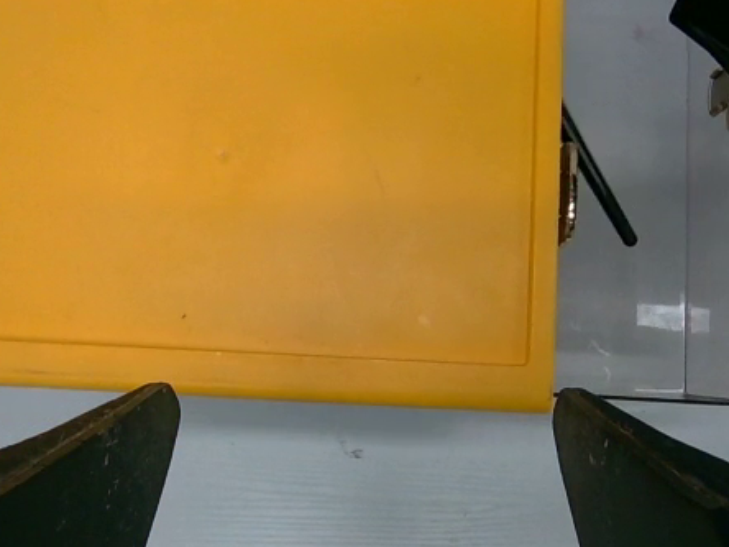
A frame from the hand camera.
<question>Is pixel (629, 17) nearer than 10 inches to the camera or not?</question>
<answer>no</answer>
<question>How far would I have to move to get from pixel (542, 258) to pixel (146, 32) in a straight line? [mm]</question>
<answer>156 millimeters</answer>
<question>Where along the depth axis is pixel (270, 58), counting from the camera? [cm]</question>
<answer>22.8 centimeters</answer>
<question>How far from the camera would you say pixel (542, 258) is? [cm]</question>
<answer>20.8 centimeters</answer>
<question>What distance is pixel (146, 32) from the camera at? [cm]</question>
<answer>23.1 centimeters</answer>
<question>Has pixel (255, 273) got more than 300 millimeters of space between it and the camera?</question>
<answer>no</answer>
